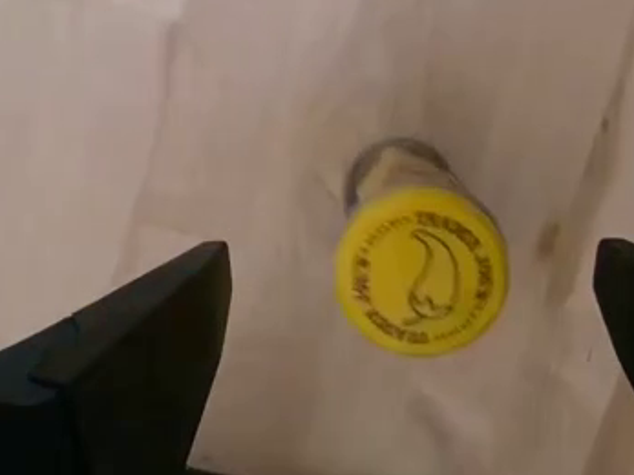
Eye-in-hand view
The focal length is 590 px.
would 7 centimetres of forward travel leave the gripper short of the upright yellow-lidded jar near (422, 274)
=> nope
